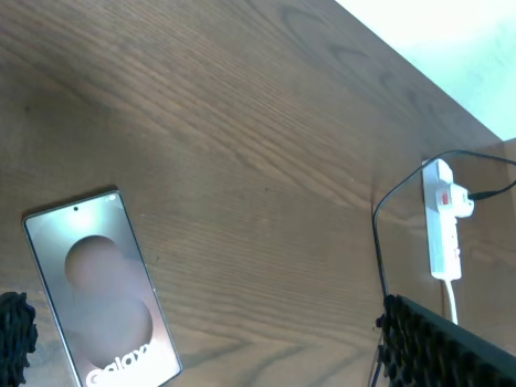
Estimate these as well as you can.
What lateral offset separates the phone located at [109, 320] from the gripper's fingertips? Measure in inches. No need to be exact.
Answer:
I'd say 3 inches to the left.
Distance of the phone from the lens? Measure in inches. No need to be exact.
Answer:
The depth is 11 inches.
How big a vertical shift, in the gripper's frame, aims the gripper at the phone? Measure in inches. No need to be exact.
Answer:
Go 6 inches down.
